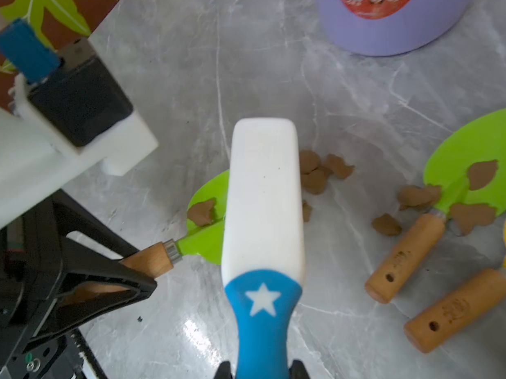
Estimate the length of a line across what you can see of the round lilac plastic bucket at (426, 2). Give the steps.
Physical span ≈ 13.6 cm
Opposite edges: (319, 15), (460, 15)
Span in pixels = 460 - 319 = 141 px
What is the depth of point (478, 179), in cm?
24.1
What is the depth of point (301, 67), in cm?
33.0
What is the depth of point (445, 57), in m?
0.282
